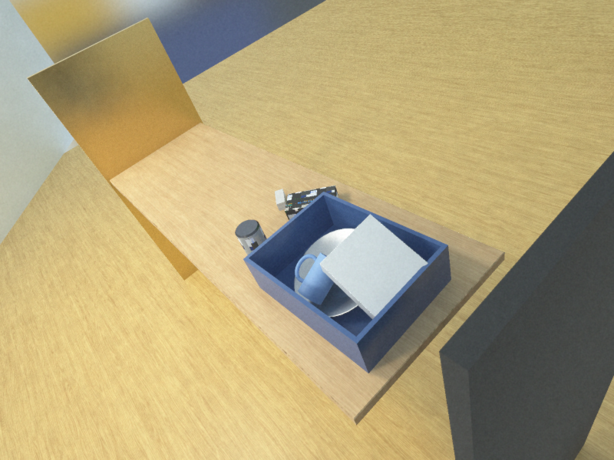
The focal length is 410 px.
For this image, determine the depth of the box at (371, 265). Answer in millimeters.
Approx. 874 mm

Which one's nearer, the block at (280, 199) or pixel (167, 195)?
The block at (280, 199)

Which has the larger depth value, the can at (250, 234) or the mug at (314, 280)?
The can

